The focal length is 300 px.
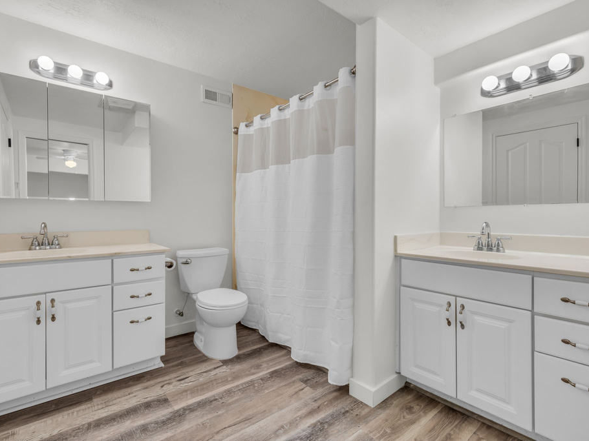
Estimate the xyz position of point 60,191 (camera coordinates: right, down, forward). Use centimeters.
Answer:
(-160, -20, 204)

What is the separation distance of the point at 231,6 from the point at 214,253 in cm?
176

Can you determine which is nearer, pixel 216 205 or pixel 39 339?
pixel 39 339

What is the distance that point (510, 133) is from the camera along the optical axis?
6.32 ft

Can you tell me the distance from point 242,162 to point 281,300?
129cm

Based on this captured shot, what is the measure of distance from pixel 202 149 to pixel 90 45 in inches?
41.7

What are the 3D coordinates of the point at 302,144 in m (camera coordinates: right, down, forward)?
(0.06, -0.54, 2.18)

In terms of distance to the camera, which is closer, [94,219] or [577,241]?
[577,241]

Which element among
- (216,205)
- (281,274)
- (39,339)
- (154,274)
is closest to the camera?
(39,339)

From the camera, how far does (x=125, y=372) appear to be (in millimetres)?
1935

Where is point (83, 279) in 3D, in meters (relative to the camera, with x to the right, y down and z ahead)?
(-1.22, 0.34, 1.74)

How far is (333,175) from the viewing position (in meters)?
1.98

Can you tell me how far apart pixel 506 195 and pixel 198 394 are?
7.41 feet

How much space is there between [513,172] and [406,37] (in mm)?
1082

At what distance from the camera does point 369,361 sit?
1715mm

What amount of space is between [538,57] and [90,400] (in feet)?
10.8

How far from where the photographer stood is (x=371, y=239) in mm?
1704

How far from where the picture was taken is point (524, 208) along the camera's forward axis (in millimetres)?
1878

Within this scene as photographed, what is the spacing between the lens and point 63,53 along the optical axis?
6.88ft

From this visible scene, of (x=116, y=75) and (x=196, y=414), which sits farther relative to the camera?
(x=116, y=75)

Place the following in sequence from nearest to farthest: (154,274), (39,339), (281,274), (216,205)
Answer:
1. (39,339)
2. (154,274)
3. (281,274)
4. (216,205)

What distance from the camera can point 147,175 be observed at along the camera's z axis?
7.76ft

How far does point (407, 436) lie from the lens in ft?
4.79
